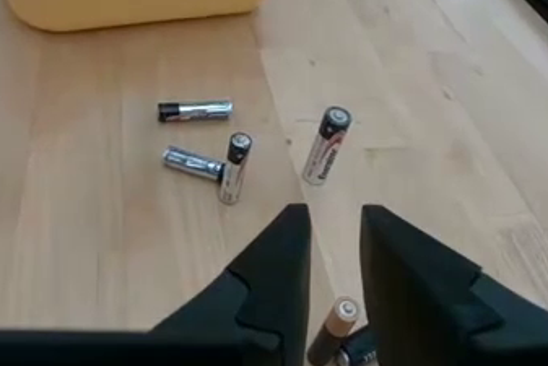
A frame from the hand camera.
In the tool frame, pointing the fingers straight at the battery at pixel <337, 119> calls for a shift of 0.014 m to the right and 0.029 m down.
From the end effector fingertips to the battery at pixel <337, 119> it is 0.152 m.
